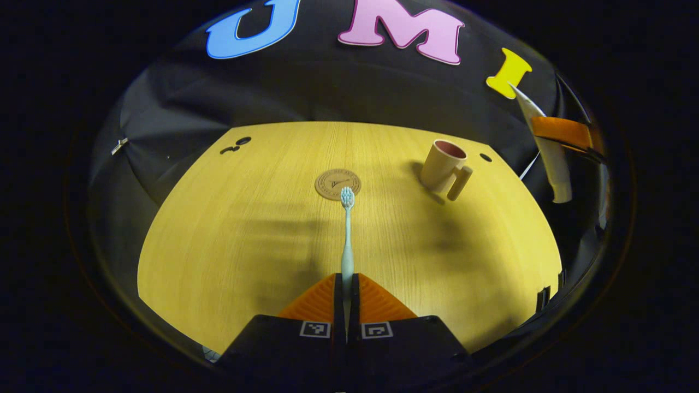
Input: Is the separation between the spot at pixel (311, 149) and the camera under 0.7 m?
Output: yep
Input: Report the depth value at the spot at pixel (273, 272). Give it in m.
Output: roughly 0.208 m
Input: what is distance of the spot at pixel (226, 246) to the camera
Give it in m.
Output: roughly 0.222 m
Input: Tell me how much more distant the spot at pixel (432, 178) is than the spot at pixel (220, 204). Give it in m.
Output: roughly 0.049 m
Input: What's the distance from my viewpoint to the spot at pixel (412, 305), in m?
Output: roughly 0.185 m
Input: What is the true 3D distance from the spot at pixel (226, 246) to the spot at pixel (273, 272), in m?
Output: roughly 0.097 m
